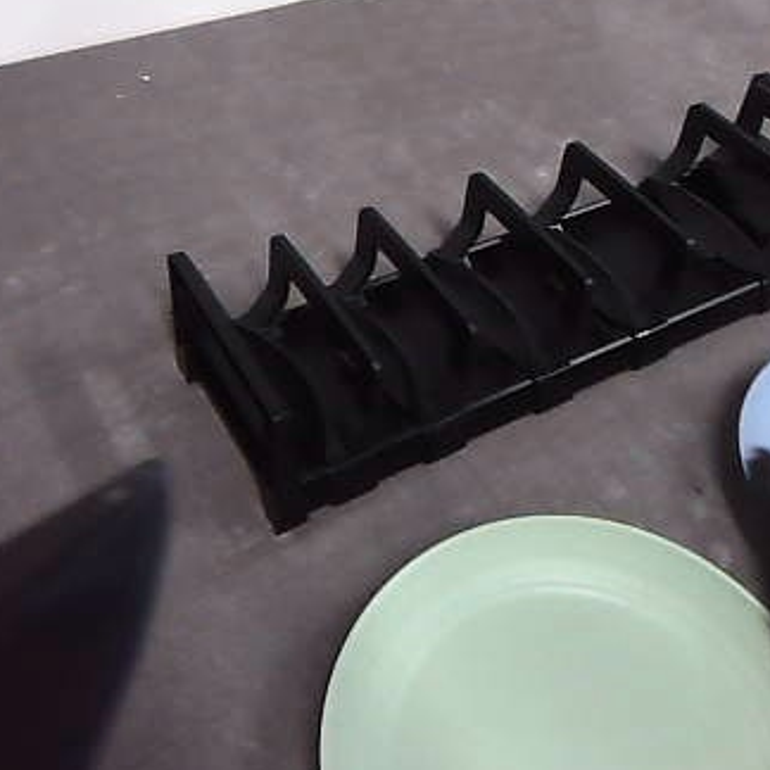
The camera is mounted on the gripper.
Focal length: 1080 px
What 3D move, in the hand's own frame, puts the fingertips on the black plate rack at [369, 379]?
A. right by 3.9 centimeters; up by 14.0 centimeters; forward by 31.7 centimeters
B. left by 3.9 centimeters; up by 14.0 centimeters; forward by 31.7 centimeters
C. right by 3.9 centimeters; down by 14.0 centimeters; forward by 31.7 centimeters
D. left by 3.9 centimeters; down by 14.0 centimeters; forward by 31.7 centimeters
D. left by 3.9 centimeters; down by 14.0 centimeters; forward by 31.7 centimeters
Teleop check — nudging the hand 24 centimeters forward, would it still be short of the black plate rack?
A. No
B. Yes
B. Yes
